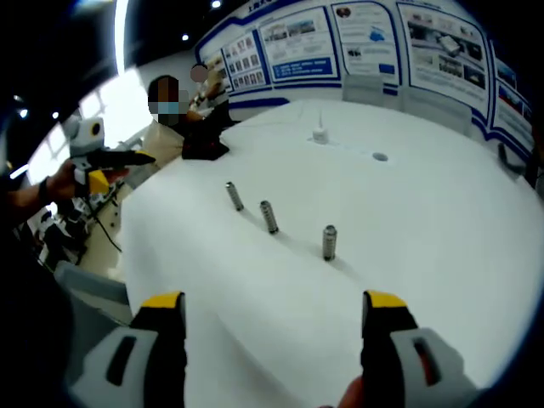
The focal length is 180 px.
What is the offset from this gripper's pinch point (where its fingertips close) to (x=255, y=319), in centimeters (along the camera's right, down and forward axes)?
(-2.7, 6.4, 5.3)

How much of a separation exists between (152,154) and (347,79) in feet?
6.153

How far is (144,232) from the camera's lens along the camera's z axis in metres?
0.342

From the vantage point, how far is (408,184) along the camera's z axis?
27.6 centimetres

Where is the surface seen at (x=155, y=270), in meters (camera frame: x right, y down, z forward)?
(-0.213, 0.108, 0.255)

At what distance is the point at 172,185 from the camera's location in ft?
1.557

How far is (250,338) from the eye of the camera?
0.530ft

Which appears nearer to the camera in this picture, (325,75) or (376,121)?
(376,121)

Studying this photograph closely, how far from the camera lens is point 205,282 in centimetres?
22.6

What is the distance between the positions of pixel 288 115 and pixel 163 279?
2.583 feet

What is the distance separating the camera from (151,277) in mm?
246

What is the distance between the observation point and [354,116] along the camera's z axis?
1.986 ft

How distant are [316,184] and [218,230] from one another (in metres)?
0.199

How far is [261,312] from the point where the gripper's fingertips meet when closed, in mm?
84

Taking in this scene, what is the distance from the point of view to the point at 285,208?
0.301 metres

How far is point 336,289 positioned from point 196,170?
495 mm

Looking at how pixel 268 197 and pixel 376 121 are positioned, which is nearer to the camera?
pixel 268 197

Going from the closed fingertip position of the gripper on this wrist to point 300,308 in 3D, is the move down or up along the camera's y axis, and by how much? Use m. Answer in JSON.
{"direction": "down", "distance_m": 0.049}

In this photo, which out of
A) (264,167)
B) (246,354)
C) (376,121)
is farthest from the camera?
(376,121)

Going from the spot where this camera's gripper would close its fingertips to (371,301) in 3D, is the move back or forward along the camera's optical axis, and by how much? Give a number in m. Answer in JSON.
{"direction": "back", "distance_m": 0.040}

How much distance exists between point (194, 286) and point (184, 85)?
4676 millimetres

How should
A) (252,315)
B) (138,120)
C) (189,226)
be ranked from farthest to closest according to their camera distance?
(138,120), (189,226), (252,315)

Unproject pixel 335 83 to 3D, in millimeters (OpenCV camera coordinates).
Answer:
(744, -1562, 1698)

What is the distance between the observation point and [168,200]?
1.368ft

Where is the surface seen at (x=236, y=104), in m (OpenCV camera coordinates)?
(-0.803, -2.226, 3.229)

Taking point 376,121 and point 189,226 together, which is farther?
point 376,121

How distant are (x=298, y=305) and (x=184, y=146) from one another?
0.670 meters
